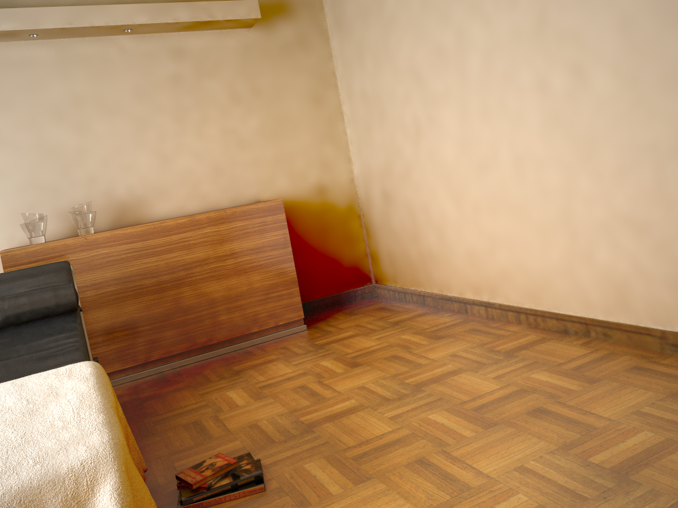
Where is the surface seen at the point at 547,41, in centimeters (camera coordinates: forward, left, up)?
(271, -96, 98)

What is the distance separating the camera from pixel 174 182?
4104 millimetres

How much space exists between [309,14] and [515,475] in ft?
12.1

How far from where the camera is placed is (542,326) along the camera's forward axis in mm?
3188

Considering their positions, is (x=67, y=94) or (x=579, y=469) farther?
(x=67, y=94)

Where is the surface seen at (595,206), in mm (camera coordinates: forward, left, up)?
(2701, -1153, 213)

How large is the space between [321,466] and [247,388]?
1.05m

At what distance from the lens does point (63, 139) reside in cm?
379

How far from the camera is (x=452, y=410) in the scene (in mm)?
2383

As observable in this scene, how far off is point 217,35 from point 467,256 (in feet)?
7.70

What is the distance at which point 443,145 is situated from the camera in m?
3.60

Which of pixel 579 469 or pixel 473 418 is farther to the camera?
pixel 473 418

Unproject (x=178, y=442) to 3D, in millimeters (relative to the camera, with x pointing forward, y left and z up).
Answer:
(2560, 661, -777)

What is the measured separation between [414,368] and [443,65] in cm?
173

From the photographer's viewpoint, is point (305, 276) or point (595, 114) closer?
point (595, 114)

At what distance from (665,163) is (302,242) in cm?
269

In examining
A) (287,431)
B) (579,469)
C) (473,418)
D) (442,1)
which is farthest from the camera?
(442,1)

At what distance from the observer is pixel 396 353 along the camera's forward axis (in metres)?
3.23

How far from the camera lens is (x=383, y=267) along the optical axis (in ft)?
15.1

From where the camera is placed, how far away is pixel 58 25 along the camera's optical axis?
11.6 feet

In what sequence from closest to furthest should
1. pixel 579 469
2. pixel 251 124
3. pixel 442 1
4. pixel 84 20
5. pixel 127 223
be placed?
pixel 579 469 < pixel 442 1 < pixel 84 20 < pixel 127 223 < pixel 251 124

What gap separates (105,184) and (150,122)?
510mm

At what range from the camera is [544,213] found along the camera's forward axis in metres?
2.99
